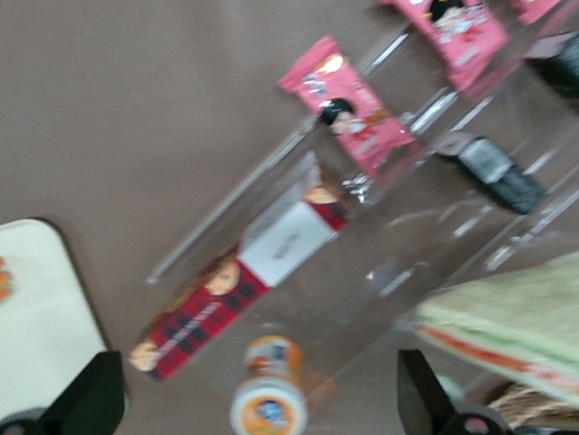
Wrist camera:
Q1. gap between jaw tips and the twin wedge at (556, 321) in inches?
A1. 9.0

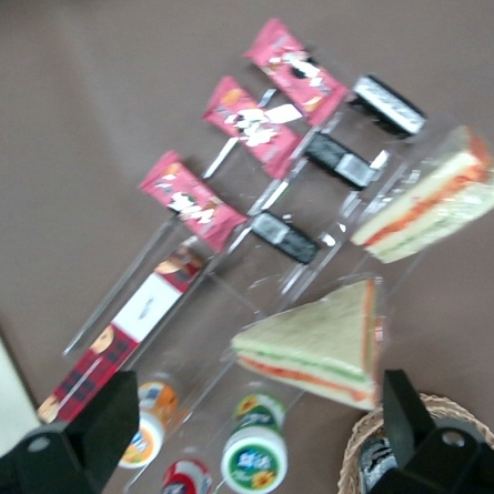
Q2. gap between jaw tips and the twin in inches?
A2. 9.5

